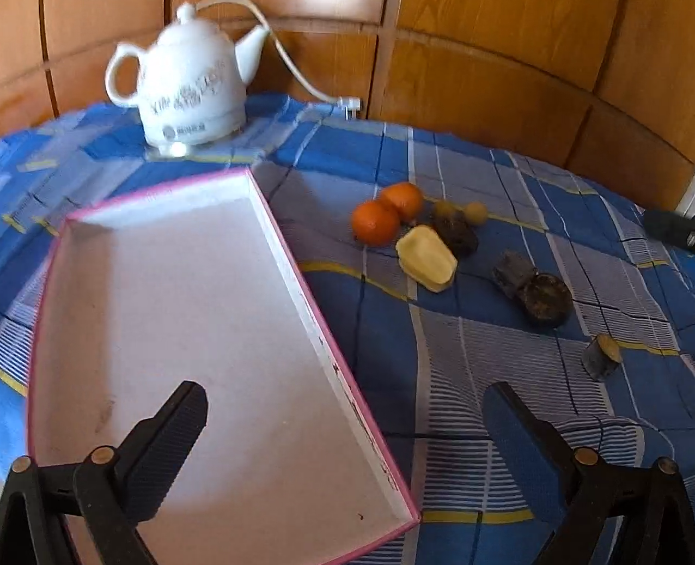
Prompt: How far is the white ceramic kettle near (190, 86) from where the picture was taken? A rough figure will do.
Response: 312 mm.

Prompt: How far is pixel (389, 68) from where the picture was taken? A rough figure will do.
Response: 458 mm.

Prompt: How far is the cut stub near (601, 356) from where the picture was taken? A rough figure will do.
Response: 205 mm.

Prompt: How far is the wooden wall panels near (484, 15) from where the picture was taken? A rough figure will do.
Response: 360 mm.

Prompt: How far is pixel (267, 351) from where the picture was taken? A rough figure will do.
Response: 198 mm.

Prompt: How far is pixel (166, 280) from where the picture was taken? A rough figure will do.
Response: 226 mm.

